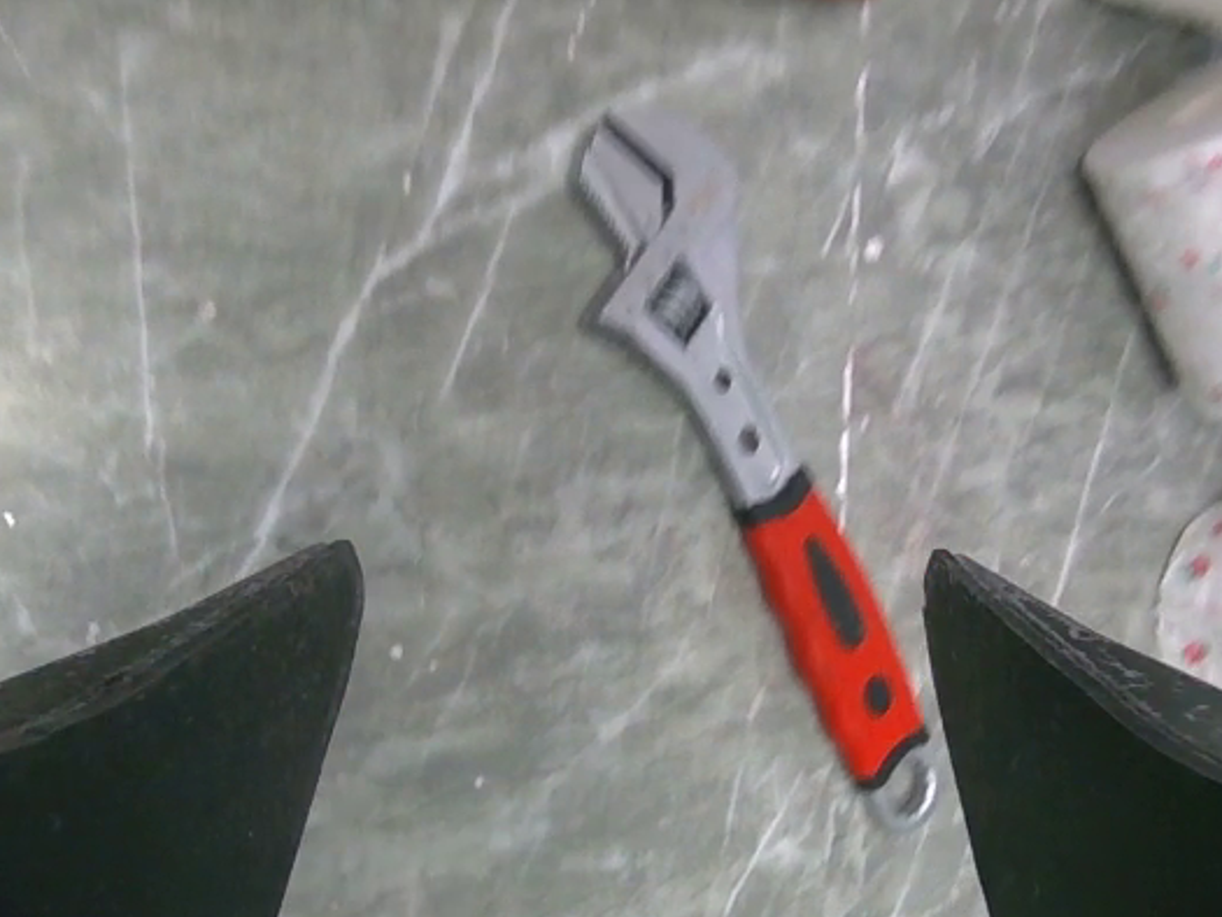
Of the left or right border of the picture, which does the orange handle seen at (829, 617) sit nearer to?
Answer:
right
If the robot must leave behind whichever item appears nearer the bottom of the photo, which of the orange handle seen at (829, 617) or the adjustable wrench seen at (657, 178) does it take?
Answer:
the adjustable wrench
